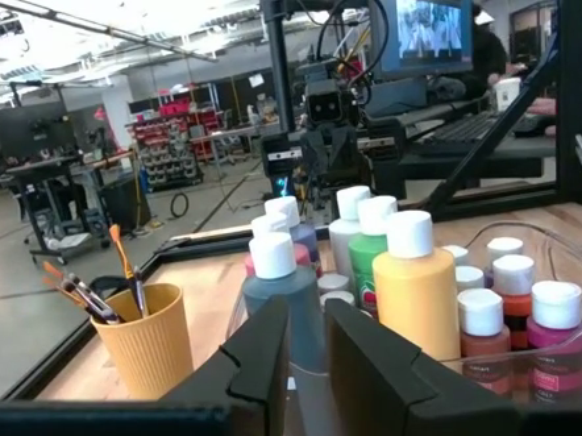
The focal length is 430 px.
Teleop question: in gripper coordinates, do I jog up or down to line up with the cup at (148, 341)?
Down
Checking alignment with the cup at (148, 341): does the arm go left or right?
Left
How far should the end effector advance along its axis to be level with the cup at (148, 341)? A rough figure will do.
215 mm
